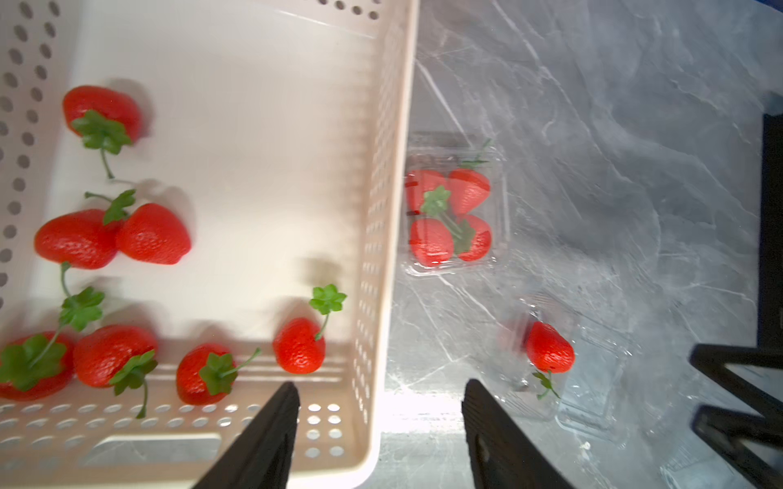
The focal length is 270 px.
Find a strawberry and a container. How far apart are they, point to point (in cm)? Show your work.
Strawberry: pixel (208, 369), depth: about 19.2 cm
Container: pixel (466, 243), depth: about 23.7 cm
Difference in the image plane: about 21.1 cm
Depth difference = 23.7 - 19.2 = 4.5 cm
Total distance = sqrt(difference in the image plane^2 + depth difference^2) = sqrt(21.1^2 + 4.5^2) = 21.6 cm
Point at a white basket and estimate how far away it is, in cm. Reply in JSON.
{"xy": [270, 87], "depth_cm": 24.0}
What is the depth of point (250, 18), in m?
0.240
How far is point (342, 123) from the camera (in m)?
0.253
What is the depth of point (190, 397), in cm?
18.7
